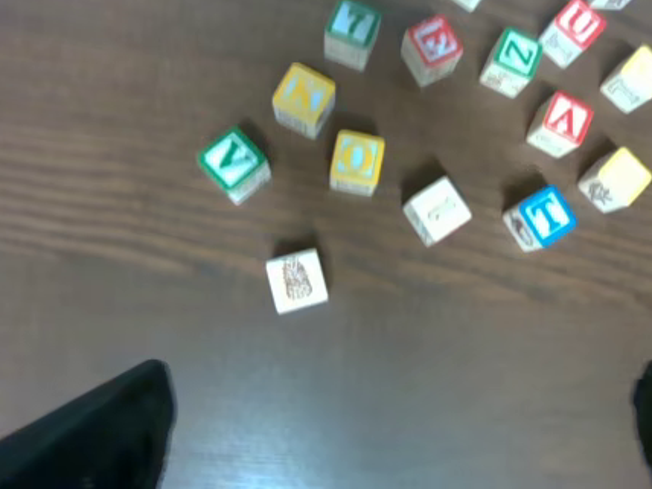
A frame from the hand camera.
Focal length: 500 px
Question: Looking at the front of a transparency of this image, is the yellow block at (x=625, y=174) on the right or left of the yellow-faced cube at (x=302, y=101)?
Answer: right

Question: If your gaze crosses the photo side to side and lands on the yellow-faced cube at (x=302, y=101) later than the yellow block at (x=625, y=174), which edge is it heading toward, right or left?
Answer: left

